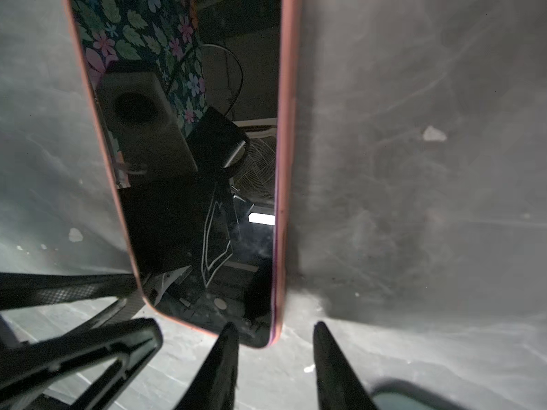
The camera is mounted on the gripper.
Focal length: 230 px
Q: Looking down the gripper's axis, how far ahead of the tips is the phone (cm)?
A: ~2.8 centimetres.
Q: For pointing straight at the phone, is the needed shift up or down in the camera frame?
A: Up.
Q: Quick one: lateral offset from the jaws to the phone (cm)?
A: 2.5 centimetres left.
